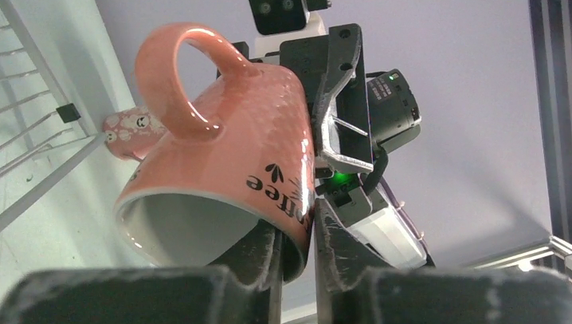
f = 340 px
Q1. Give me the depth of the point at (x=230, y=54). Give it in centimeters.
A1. About 14.5 centimeters from the camera.

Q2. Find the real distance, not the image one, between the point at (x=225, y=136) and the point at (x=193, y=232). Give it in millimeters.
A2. Straight line: 54 millimeters.

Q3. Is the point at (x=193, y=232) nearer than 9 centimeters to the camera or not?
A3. No.

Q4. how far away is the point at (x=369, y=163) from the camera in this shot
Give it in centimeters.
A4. I'd say 21.2 centimeters.

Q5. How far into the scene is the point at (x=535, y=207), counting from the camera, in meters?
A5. It's 0.896 meters away.

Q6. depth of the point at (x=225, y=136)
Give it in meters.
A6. 0.118 meters from the camera.

